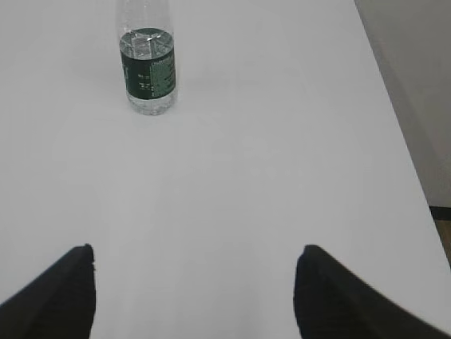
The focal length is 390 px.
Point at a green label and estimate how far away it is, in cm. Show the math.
Location: (150, 79)
Edge pixels: (124, 76), (175, 74)
Apparent span = √((175 - 124)² + (76 - 74)²) = 51 px
Actual span ≈ 5.6 cm
Depth = focal length × actual span / apparent span = 390 × 5.6 / 51 = 42.8 cm
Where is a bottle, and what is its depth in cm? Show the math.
Location: (144, 27)
Edge pixels: (121, 59), (173, 53)
Apparent span = √((173 - 121)² + (59 - 53)²) = 52 px
Actual span ≈ 5.6 cm
Depth = focal length × actual span / apparent span = 390 × 5.6 / 52 = 42.0 cm
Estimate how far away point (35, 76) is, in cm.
50.4
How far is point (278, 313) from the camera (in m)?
0.333
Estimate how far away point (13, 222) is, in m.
0.378
